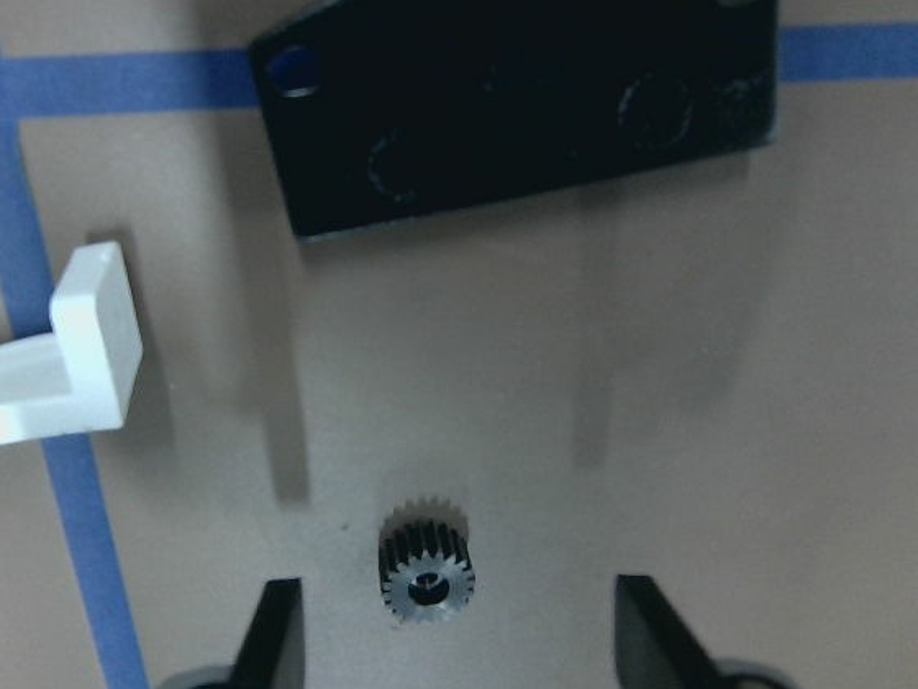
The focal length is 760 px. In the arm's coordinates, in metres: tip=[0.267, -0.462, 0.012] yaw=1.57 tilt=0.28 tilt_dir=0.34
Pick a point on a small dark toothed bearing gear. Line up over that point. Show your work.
Small dark toothed bearing gear: at (423, 560)
Where the gripper would land: (448, 579)
Gap right in the picture ≈ -0.006 m
Gap up in the picture ≈ 0.005 m
Picture right, in the arm's axes = (cos(yaw), sin(yaw)) = (cos(1.57), sin(1.57)) = (0.001, 1.000)
Picture up, in the arm's axes = (-sin(yaw), cos(yaw)) = (-1.000, 0.001)
Move = gap right · picture right + gap up · picture up = -0.006 · (0.001, 1.000) + 0.005 · (-1.000, 0.001) = (-0.005, -0.006) m
Goal = tip + move = (0.267, -0.462) + (-0.005, -0.006) = (0.262, -0.468) m
Length of the move = √((-0.005)² + (-0.006)²) = 0.008 m
Lined up already (within 0.02 m)? 0.008 < 0.02, so yes
